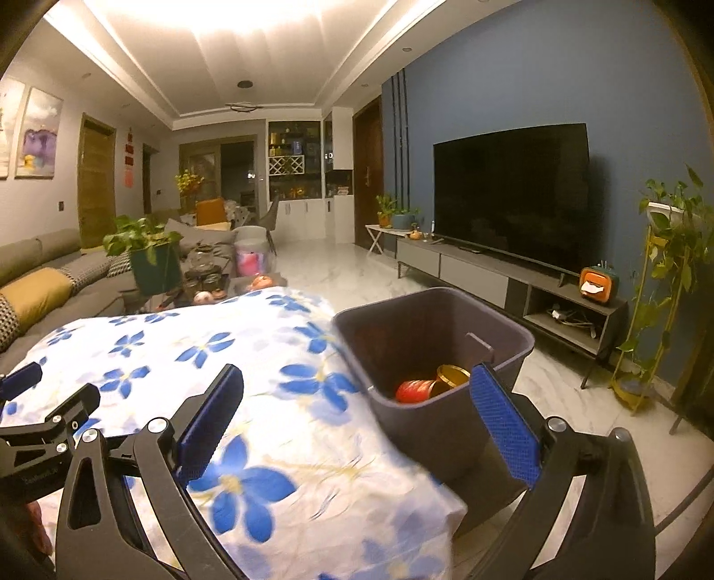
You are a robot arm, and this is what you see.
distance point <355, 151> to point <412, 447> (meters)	4.79
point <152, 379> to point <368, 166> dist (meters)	4.21
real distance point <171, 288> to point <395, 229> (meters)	2.37
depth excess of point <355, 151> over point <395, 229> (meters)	1.49
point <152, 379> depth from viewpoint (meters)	0.30
